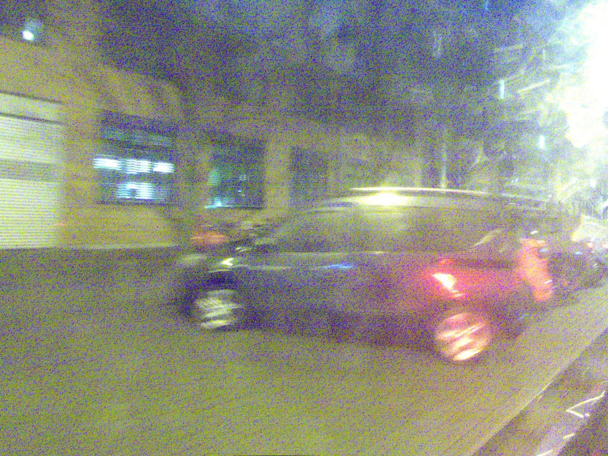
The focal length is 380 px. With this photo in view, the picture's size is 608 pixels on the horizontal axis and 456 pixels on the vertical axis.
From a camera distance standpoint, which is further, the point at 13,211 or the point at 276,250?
the point at 13,211

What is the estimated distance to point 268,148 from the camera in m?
14.3

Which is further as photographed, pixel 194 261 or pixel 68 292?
pixel 68 292

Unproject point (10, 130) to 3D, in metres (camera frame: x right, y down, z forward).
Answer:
(-7.25, -2.32, 8.80)

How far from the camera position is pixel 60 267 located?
286 inches

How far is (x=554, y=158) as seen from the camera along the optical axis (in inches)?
1674

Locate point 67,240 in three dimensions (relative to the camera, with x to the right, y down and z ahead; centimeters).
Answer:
(-631, 32, 963)

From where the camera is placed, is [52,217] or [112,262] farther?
[52,217]

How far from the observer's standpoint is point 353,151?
708 inches

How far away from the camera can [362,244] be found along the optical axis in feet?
14.2

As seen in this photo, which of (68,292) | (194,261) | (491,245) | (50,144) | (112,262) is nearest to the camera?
(491,245)

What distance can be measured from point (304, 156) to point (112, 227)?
8.20 meters

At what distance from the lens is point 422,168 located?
24.5 m

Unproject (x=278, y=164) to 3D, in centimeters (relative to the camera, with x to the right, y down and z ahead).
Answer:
(-100, -240, 1469)

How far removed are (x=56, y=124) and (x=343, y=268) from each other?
362 inches

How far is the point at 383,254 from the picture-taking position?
428cm

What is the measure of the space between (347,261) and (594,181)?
206 feet

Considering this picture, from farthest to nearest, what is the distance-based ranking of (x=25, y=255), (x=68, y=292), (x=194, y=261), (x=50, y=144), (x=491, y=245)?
(x=50, y=144), (x=25, y=255), (x=68, y=292), (x=194, y=261), (x=491, y=245)

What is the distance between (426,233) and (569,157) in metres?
50.4

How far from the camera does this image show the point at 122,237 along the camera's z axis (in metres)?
10.6

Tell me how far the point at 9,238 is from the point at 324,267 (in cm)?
882

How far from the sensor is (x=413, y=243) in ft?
14.0

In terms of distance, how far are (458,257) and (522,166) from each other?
3274 centimetres
